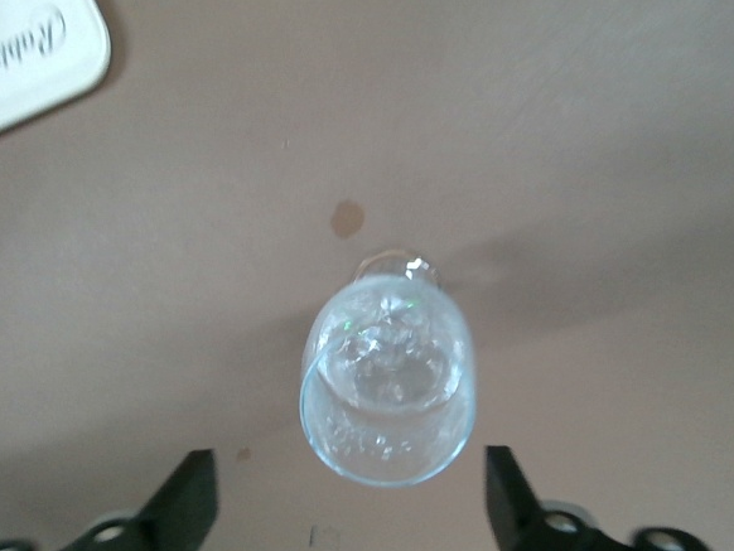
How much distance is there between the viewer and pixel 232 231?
366 mm

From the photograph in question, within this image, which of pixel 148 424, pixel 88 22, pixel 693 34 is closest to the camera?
pixel 693 34

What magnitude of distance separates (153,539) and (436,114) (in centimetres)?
30.4

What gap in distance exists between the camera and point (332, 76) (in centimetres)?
34.3

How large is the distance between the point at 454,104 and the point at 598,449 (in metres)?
0.284

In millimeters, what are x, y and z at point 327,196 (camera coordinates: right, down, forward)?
(-29, -58, 356)

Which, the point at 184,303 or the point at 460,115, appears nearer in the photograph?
the point at 460,115

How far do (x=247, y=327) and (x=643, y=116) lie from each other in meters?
0.323

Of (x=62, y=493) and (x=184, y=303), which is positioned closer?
(x=184, y=303)

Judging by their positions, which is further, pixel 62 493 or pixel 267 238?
pixel 62 493

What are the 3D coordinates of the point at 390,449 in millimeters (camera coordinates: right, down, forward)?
(9, 65, 181)

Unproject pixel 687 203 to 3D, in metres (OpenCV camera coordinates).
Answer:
(0.228, -0.051, 0.338)

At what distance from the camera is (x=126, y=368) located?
0.390m

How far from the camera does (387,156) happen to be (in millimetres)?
348

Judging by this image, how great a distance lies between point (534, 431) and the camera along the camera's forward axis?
0.373 metres

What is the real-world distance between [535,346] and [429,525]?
172mm

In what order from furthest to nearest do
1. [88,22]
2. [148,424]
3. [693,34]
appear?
[148,424] > [88,22] > [693,34]

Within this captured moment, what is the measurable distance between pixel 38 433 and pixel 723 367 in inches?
21.41

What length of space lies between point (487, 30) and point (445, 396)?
25.9cm

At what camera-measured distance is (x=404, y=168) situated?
34.9cm

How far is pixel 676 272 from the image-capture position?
34.6 centimetres

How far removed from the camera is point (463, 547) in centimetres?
39.5

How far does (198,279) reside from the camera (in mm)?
373
